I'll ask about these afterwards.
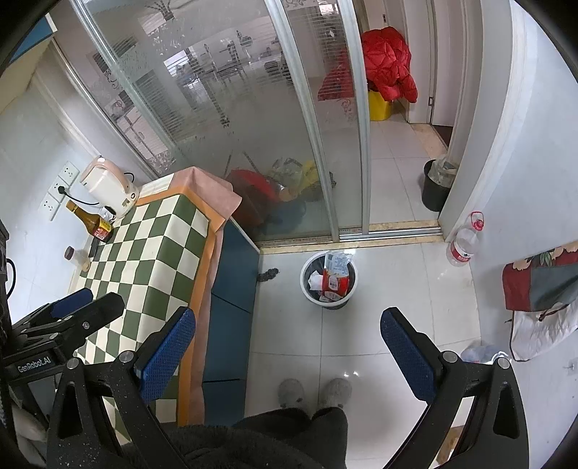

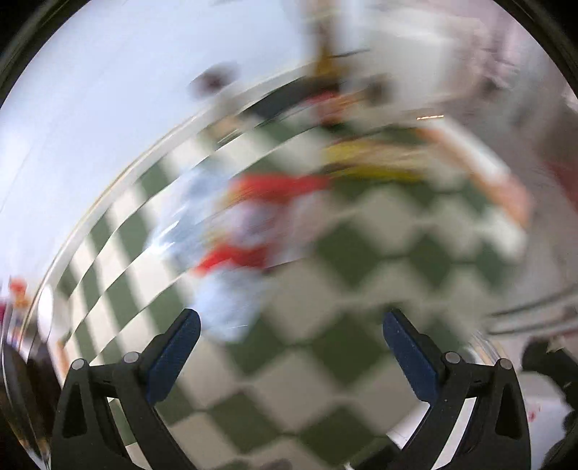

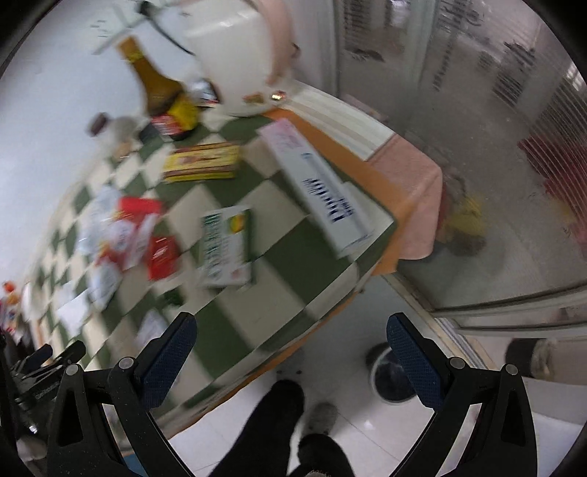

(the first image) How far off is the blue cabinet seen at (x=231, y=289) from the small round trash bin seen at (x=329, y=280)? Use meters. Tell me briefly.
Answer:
~0.422 m
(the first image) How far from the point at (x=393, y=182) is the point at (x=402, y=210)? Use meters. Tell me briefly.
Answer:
Around 0.254 m.
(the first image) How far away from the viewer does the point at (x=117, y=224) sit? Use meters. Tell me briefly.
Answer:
It's roughly 0.702 m from the lens.
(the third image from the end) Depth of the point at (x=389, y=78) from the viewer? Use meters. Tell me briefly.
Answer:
1.125 m, roughly.
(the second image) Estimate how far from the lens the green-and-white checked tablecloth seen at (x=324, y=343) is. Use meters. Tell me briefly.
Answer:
Somewhere near 0.255 m.
